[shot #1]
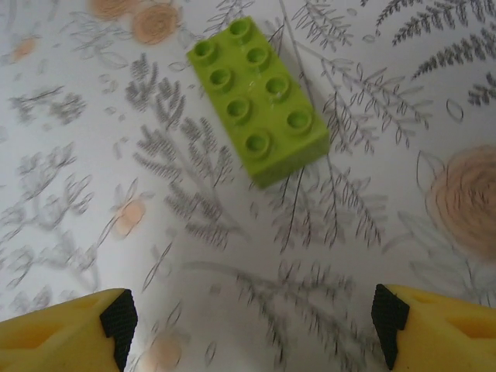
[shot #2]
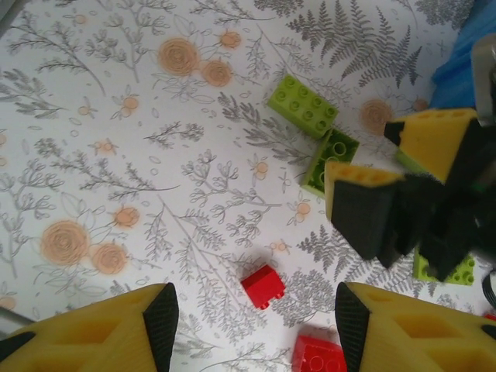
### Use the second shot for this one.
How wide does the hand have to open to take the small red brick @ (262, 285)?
Close to 3.1 centimetres.

